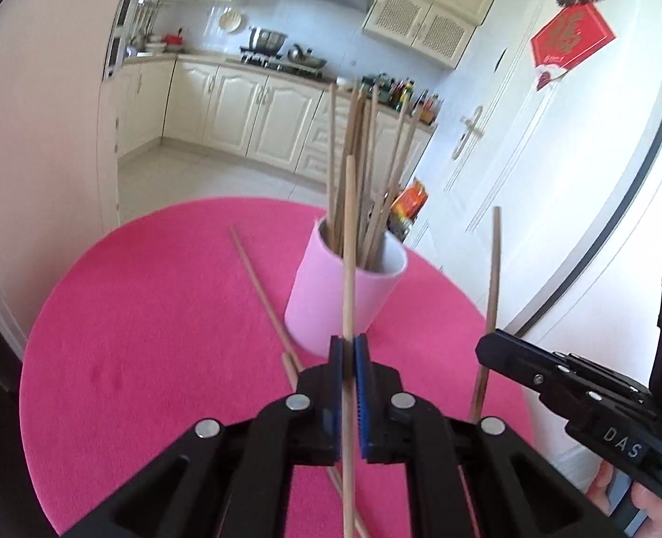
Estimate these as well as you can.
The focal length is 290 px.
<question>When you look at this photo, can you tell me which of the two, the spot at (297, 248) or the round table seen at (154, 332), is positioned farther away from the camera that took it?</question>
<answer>The spot at (297, 248)</answer>
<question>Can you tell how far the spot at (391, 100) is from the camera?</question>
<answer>71.4 inches</answer>
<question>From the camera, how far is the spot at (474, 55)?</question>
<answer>52.4 inches</answer>
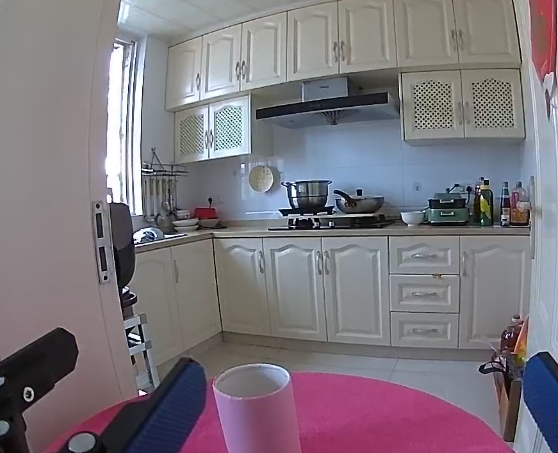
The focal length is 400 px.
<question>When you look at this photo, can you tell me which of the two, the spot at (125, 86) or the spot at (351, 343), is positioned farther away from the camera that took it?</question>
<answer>The spot at (125, 86)</answer>
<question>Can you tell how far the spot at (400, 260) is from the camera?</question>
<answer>80.8 inches</answer>
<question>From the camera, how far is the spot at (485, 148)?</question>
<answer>84.6 inches</answer>
